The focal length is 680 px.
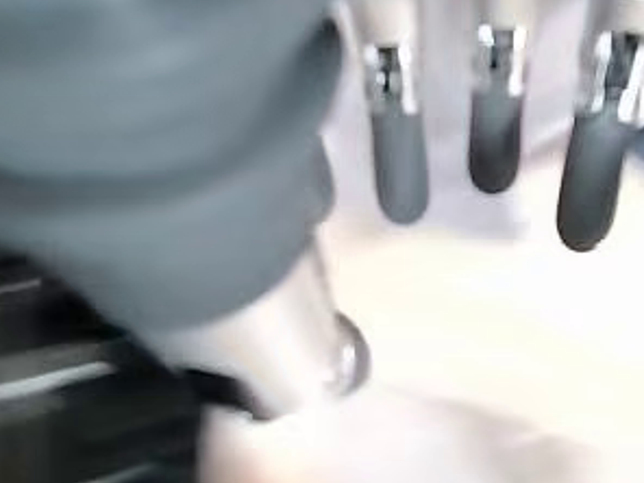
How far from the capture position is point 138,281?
0.297 feet

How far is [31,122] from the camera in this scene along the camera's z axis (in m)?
0.07

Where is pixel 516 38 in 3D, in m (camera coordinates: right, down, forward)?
(0.036, -0.037, 0.128)

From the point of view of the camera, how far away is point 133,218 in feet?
0.26

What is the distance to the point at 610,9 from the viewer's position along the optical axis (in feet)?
0.35

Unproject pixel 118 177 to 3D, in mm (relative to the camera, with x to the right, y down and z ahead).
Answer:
(-21, -6, 76)

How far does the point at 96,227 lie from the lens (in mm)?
79

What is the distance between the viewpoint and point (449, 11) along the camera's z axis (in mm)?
204

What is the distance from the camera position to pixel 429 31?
20.6 cm

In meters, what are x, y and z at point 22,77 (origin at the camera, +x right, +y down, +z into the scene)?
(-0.025, -0.014, 0.064)

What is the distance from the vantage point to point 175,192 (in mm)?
78

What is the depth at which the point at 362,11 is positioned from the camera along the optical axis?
119mm

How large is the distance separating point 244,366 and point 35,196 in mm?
48

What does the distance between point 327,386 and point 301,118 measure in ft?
0.26

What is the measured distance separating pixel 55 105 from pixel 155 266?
26 mm

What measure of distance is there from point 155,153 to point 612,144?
3.67 inches
